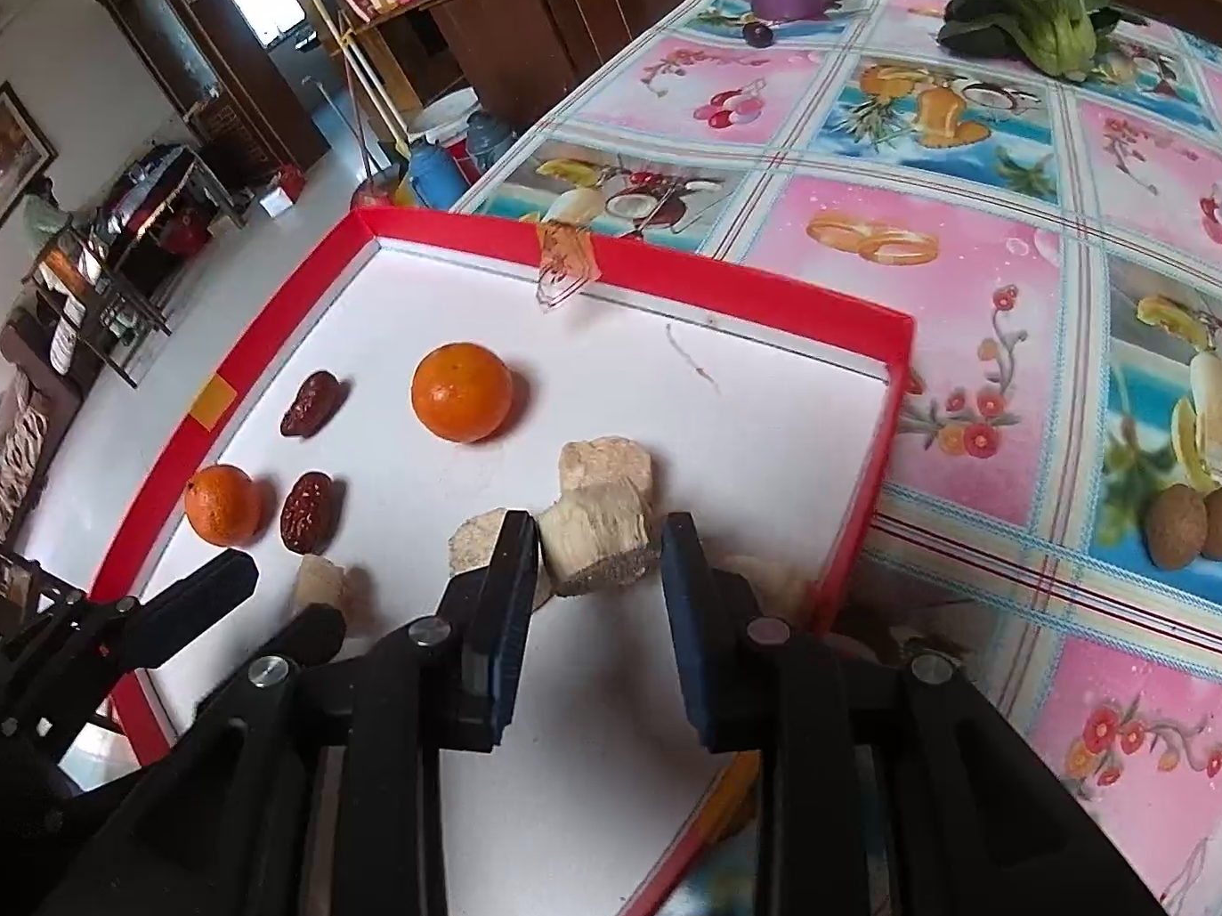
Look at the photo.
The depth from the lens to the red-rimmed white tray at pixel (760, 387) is 6 inches.
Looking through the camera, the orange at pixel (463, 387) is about 6 inches away.
